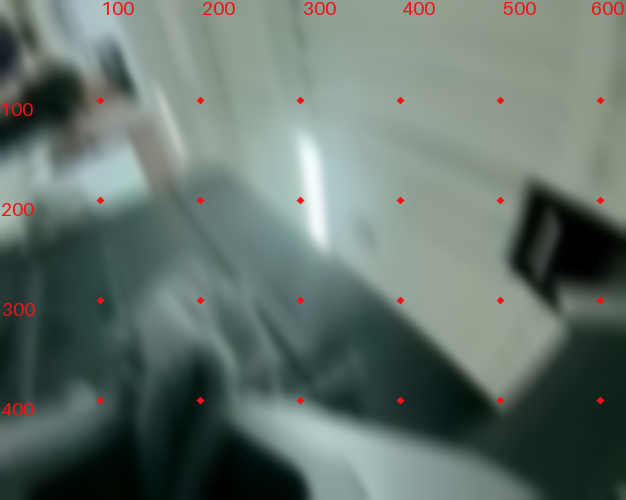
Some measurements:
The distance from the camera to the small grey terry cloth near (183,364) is 0.08 metres.
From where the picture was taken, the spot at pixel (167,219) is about 0.46 metres away.
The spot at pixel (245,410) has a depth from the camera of 0.09 metres.
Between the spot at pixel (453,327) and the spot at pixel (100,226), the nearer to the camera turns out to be the spot at pixel (100,226).
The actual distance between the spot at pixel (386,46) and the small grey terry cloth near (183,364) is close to 1.87 metres.
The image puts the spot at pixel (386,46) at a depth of 1.57 metres.
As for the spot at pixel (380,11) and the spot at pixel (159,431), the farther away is the spot at pixel (380,11).
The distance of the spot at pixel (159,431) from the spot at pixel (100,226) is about 0.49 metres.
